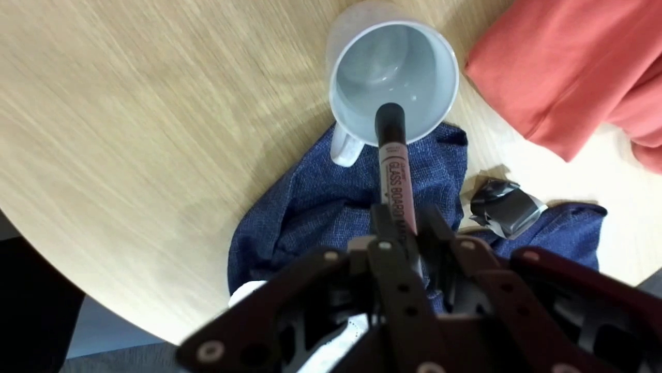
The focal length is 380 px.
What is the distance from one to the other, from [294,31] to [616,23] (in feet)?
0.867

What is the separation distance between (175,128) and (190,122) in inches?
0.67

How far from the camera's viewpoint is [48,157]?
0.403m

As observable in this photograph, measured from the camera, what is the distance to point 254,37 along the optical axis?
1.138 ft

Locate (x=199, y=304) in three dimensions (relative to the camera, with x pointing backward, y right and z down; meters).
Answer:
(-0.540, -0.191, 0.166)

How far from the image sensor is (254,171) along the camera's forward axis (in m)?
0.424

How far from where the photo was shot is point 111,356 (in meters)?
1.732

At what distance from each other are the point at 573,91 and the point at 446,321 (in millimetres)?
336

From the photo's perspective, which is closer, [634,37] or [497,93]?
[634,37]

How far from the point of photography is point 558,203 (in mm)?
473

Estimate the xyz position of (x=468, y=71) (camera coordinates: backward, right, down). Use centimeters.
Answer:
(-35.4, 12.6, -10.8)

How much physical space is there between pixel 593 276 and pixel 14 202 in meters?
0.543

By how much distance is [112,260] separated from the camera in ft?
1.599

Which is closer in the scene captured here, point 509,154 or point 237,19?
point 237,19

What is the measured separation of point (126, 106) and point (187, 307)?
0.302 m

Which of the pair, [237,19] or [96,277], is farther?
[96,277]

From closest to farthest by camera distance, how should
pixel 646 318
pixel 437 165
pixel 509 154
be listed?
1. pixel 646 318
2. pixel 437 165
3. pixel 509 154

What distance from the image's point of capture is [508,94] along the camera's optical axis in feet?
1.166

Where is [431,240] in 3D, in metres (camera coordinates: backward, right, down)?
(-0.141, 0.036, 0.020)

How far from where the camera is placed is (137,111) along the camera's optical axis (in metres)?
0.379

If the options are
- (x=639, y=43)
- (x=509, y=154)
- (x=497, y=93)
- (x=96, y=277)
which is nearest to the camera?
(x=639, y=43)

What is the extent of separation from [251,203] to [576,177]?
38.8 cm

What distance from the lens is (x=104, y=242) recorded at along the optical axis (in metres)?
0.470
